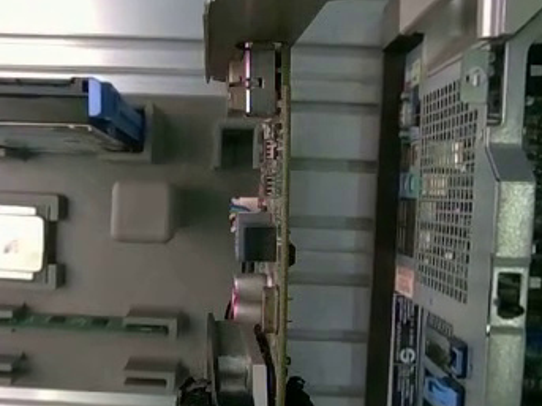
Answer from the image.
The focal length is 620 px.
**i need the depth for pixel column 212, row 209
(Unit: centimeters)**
43.0 centimeters

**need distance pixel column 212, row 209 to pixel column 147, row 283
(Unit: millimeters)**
69 millimeters

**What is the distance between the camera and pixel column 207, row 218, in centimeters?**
43.0 centimeters

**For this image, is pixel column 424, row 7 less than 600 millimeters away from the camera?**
yes

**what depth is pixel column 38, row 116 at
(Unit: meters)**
0.275 meters

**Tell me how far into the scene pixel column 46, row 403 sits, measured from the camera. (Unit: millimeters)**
430 millimeters

